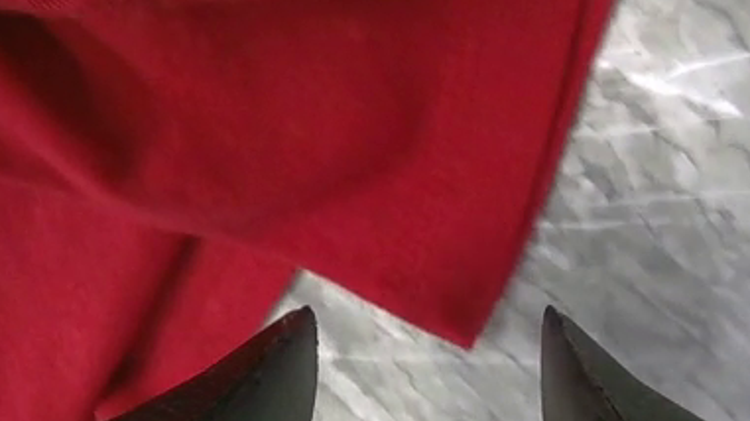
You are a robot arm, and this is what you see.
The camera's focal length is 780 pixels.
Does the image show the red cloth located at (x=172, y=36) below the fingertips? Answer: no
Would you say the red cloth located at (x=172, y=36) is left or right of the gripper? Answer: left
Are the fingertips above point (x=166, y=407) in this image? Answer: yes
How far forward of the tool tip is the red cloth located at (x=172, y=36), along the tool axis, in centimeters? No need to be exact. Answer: 4
